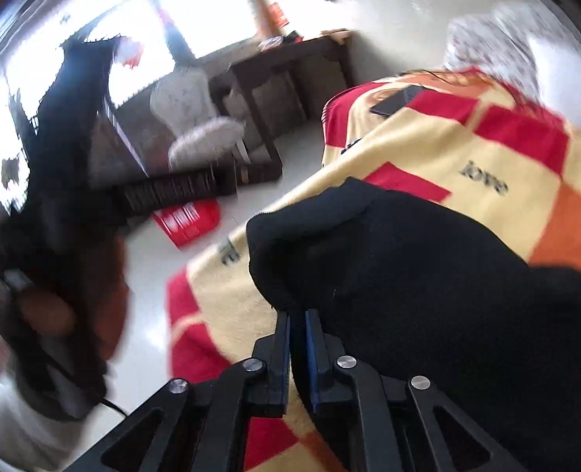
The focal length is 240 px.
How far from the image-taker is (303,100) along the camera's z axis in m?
2.211

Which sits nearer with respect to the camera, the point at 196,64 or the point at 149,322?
the point at 149,322

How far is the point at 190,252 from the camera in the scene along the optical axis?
4.295 ft

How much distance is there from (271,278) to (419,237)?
0.093 m

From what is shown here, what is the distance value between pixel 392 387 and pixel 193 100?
6.633 feet

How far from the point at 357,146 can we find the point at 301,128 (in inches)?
83.13

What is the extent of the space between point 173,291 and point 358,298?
18.3 centimetres

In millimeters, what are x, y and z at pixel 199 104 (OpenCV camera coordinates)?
(-699, -1038, 1596)

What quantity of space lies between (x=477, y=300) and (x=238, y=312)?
0.158m

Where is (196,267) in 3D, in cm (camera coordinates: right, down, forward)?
(-9.5, 3.1, 23.1)

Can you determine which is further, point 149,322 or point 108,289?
point 149,322

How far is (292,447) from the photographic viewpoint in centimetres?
9.1

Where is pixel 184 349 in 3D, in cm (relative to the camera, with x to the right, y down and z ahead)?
(-8.4, 8.8, 16.2)

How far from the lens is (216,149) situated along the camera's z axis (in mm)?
1463

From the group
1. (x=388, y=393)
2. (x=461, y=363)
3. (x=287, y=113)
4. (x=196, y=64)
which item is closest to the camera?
(x=388, y=393)

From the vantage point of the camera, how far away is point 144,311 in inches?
44.04

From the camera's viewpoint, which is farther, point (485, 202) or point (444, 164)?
point (444, 164)

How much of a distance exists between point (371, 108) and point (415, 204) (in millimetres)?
380

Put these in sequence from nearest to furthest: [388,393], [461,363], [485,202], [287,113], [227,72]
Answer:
1. [388,393]
2. [461,363]
3. [485,202]
4. [227,72]
5. [287,113]

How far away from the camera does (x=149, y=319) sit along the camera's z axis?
106.1 cm

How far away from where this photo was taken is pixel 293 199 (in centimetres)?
24.3

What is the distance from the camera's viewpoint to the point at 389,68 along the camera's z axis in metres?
1.200

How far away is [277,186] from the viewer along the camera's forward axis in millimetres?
1458
